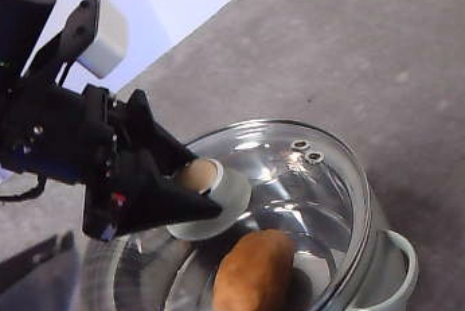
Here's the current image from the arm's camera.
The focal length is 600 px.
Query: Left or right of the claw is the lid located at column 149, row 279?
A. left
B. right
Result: A
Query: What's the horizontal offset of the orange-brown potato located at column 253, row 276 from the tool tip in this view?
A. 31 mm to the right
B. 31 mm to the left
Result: B
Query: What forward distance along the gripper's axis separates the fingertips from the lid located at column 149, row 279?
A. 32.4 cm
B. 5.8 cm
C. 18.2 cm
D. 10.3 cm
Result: A
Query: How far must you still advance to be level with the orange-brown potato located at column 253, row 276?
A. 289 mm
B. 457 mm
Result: A
